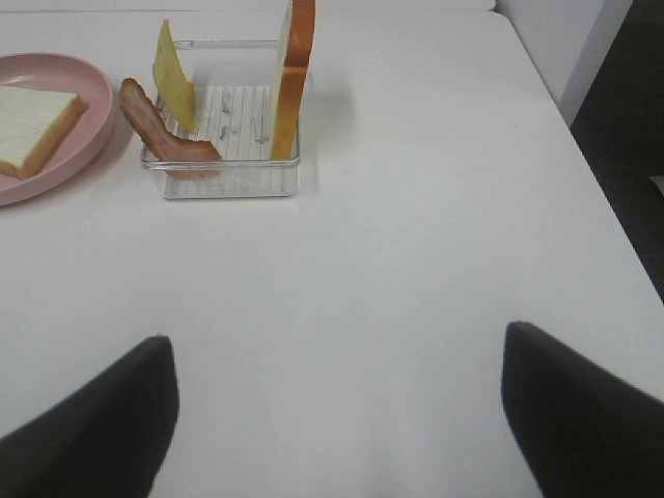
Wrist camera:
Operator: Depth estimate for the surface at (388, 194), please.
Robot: 48.0 cm
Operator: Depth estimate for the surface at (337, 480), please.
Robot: 32.2 cm
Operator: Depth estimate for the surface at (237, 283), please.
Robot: 41.3 cm
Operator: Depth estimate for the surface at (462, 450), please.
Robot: 33.6 cm
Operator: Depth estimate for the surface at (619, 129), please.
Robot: 175.7 cm
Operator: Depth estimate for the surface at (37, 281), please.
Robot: 41.1 cm
